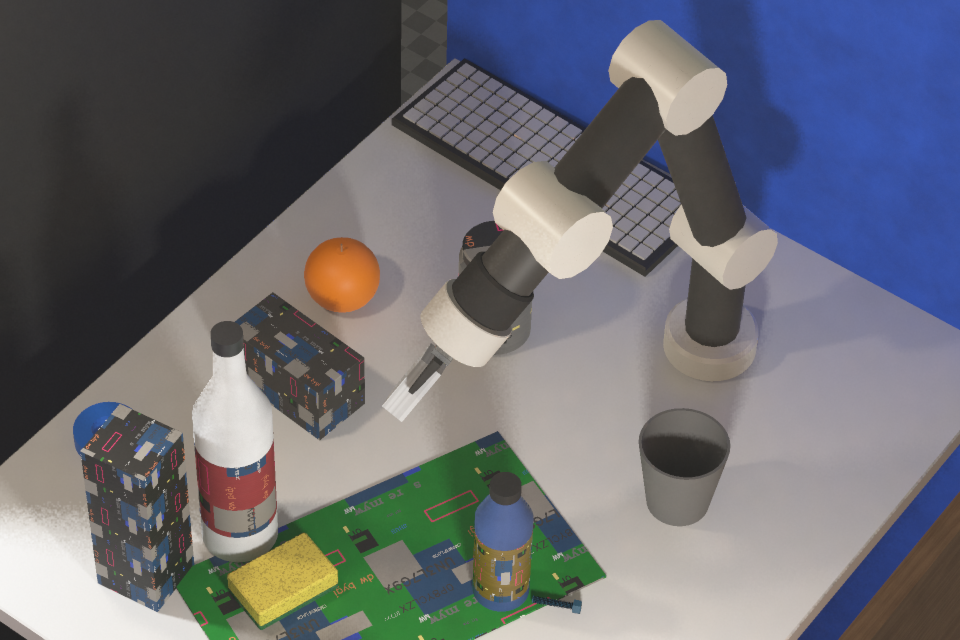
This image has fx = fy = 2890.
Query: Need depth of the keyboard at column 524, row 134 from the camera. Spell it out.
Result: Three hundred twenty-four centimetres.
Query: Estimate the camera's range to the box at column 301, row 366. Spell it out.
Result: Two hundred ninety-three centimetres.
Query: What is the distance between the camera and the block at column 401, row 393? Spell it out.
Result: Two hundred seventy centimetres.
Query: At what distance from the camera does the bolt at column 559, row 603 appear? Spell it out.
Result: Two hundred eighty-two centimetres.
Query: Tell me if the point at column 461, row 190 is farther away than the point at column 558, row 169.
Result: Yep.
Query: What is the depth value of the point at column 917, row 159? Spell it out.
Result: Two hundred ninety-six centimetres.
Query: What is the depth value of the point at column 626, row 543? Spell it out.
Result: Two hundred eighty-eight centimetres.
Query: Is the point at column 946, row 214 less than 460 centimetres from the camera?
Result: Yep.
